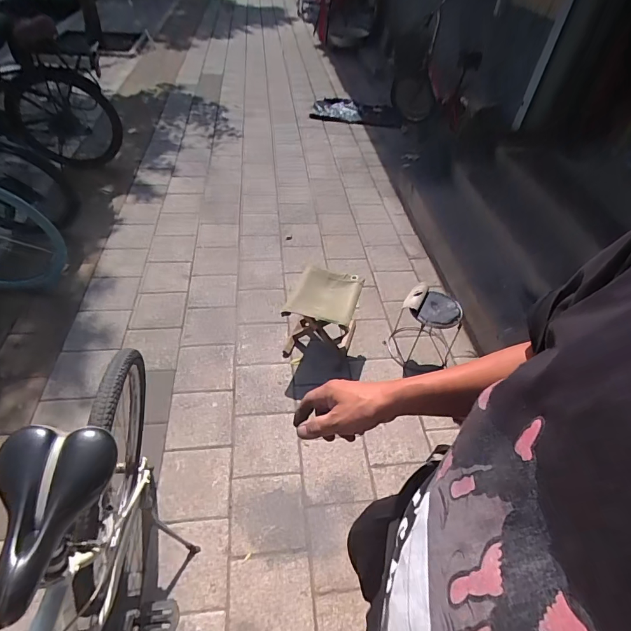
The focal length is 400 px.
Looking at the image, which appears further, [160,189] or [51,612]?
[160,189]

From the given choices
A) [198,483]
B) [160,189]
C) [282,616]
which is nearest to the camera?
[282,616]

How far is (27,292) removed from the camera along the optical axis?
5.663ft

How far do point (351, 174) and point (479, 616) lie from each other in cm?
282.1

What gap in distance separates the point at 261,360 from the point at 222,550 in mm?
740

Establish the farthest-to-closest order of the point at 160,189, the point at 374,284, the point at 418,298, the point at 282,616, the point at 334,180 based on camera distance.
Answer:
the point at 334,180
the point at 160,189
the point at 374,284
the point at 418,298
the point at 282,616

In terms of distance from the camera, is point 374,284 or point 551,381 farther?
point 374,284

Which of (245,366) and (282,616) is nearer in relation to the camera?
(282,616)

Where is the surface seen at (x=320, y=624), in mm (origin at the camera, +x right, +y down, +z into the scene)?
(14, 872, 1125)

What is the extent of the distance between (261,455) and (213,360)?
0.47 m

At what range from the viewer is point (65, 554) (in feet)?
2.16

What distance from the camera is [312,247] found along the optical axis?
7.485 feet

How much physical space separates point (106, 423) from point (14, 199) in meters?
1.14

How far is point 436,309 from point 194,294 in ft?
3.71

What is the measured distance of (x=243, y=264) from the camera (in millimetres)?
2138

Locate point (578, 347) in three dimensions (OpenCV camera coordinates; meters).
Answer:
(0.153, 0.019, 0.234)

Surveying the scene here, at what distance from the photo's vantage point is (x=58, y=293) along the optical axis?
1.81 meters

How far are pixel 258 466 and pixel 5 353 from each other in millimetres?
1161

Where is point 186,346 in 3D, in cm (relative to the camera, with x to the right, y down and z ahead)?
(-56.8, 13.6, 176.7)

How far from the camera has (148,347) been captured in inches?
68.15

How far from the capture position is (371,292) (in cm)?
205.1

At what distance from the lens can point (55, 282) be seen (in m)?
1.83

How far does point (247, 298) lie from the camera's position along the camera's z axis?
1.98 metres
